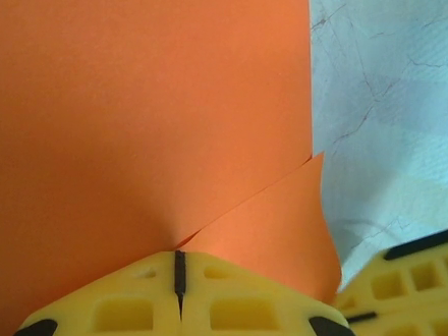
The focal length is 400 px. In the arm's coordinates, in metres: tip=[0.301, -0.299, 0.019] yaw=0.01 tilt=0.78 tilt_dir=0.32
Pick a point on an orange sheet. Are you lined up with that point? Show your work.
Orange sheet: pixel (85, 56)
Spot straight below the gripper: (172, 269)
Offset right in the picture ≈ -0.020 m
Offset up in the picture ≈ 0.051 m
Picture right, in the arm's axes = (cos(yaw), sin(yaw)) = (cos(0.01), sin(0.01)) = (1.000, 0.010)
Picture up, in the arm's axes = (-sin(yaw), cos(yaw)) = (-0.010, 1.000)
Move = offset right × picture right + offset up × picture up = -0.020 × (1.000, 0.010) + 0.051 × (-0.010, 1.000) = (-0.021, 0.051) m
New position = tip + move = (0.301, -0.299) + (-0.021, 0.051) = (0.280, -0.248) m
Length of the move = √((-0.021)² + 0.051²) = 0.055 m
Lined up (within 0.02 m)? 0.055 ≥ 0.02, so no
